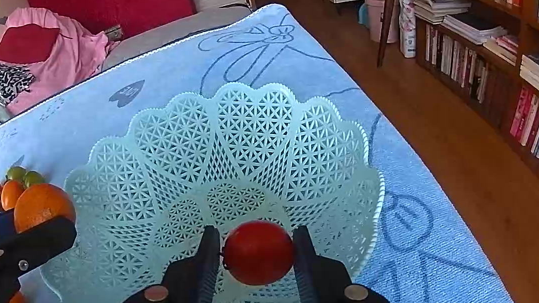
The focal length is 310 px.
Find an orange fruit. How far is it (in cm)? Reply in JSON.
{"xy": [44, 202], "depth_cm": 13.8}
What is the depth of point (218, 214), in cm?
22.5
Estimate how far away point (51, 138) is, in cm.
41.5
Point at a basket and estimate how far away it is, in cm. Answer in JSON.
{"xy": [230, 159], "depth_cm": 25.7}
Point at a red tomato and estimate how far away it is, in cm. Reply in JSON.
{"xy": [258, 251], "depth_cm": 11.0}
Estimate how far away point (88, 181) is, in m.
0.22
